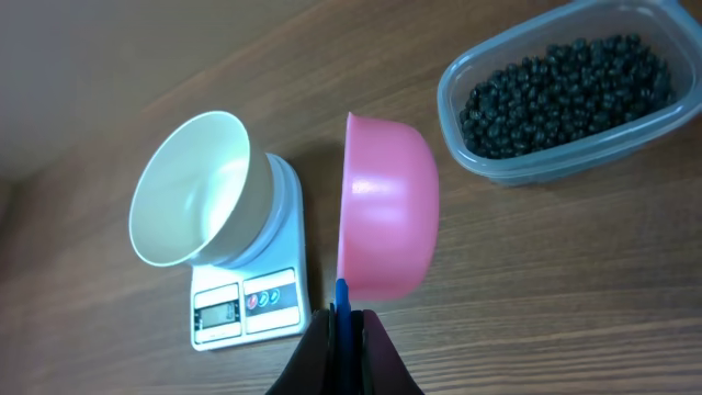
Query: Once the photo is flipped top to bottom, which side of the frame holds the bowl @ (x=203, y=193), left or right?
Result: left
Query: If air were blown at the bowl @ (x=203, y=193) from the photo's middle outward, which way would the bowl @ (x=203, y=193) be pushed, right or left?
Result: left
